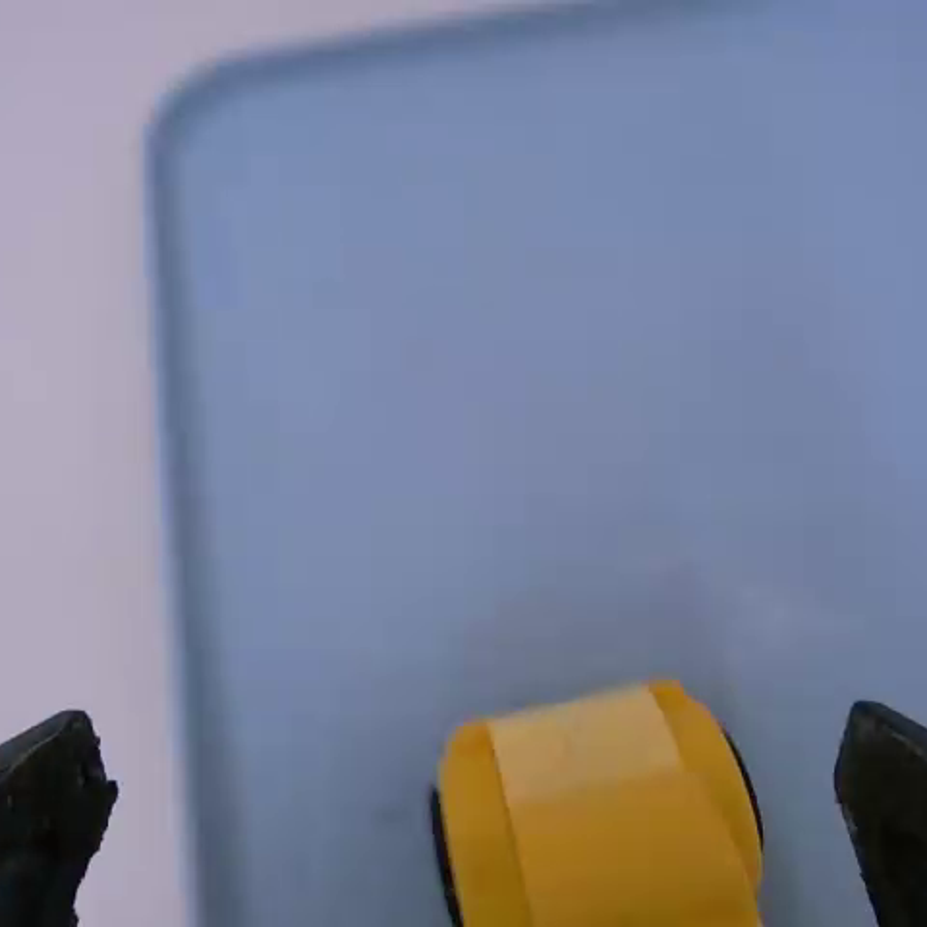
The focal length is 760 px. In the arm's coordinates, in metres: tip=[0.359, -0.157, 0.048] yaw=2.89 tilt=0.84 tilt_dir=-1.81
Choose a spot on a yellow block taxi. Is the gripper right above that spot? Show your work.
Yellow block taxi: pixel (620, 821)
Going straight down, the gripper lands at: (478, 759)
Error right in the picture ≈ 0.023 m
Error up in the picture ≈ -0.011 m
Picture right, in the arm's axes = (cos(yaw), sin(yaw)) = (cos(2.89), sin(2.89)) = (-0.969, 0.249)
Picture up, in the arm's axes = (-sin(yaw), cos(yaw)) = (-0.249, -0.969)
Move = error right × picture right + error up × picture up = 0.023 × (-0.969, 0.249) + (-0.011) × (-0.249, -0.969) = (-0.020, 0.016) m
Goal = tip + move = (0.359, -0.157) + (-0.020, 0.016) = (0.339, -0.141) m
Distance to move = √((-0.020)² + 0.016²) = 0.026 m
Lined up (within 0.02 m)? 0.026 ≥ 0.02, so no
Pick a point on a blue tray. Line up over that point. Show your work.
Blue tray: pixel (406, 367)
Going straight down, the gripper lands at: (478, 759)
Error right in the picture ≈ -0.019 m
Error up in the picture ≈ 0.101 m
Picture right, in the arm's axes = (cos(yaw), sin(yaw)) = (cos(2.89), sin(2.89)) = (-0.969, 0.249)
Picture up, in the arm's axes = (-sin(yaw), cos(yaw)) = (-0.249, -0.969)
Move = error right × picture right + error up × picture up = -0.019 × (-0.969, 0.249) + 0.101 × (-0.249, -0.969) = (-0.007, -0.103) m
Goal = tip + move = (0.359, -0.157) + (-0.007, -0.103) = (0.352, -0.260) m
Distance to move = √((-0.007)² + (-0.103)²) = 0.103 m
Lined up before the move (within 0.02 m)? 0.103 ≥ 0.02, so no
